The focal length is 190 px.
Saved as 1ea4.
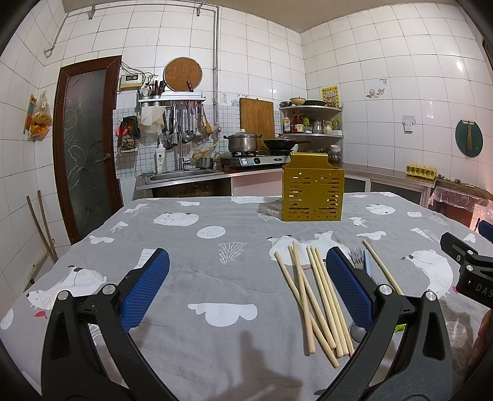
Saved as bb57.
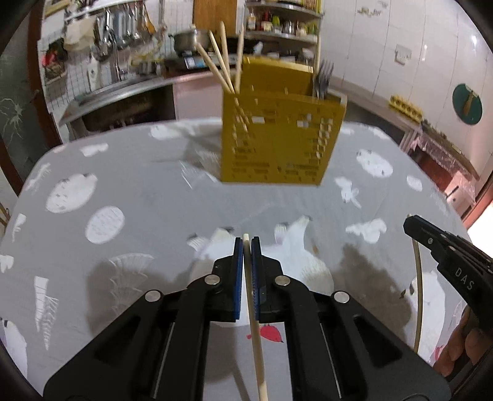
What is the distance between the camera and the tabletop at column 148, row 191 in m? 0.24 metres
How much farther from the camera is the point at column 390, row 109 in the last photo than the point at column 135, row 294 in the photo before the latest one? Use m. 0.79 metres
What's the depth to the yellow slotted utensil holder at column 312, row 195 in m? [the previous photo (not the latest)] 0.43 metres
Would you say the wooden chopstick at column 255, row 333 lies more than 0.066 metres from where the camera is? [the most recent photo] Yes
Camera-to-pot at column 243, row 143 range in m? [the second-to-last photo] 1.47 metres
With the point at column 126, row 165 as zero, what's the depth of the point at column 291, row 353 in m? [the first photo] -1.22 metres
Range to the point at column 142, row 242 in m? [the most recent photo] 0.19 metres
